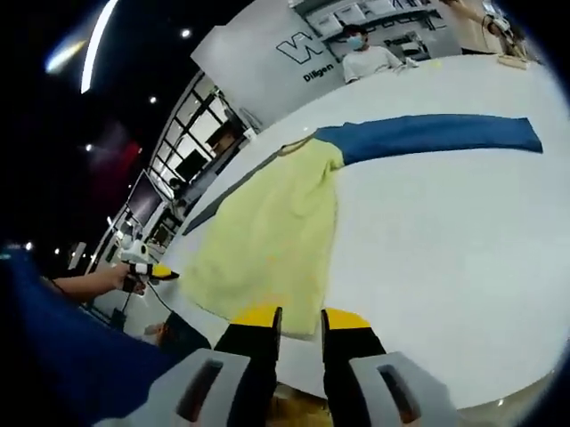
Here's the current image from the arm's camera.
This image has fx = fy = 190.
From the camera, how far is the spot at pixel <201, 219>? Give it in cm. 58.1
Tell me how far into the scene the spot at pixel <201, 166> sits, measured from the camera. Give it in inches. 116.9
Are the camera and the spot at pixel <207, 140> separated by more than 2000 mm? yes
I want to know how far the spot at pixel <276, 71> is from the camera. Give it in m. 2.095
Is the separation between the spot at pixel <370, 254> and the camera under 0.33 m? yes
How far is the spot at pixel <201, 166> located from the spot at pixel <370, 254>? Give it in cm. 348.1
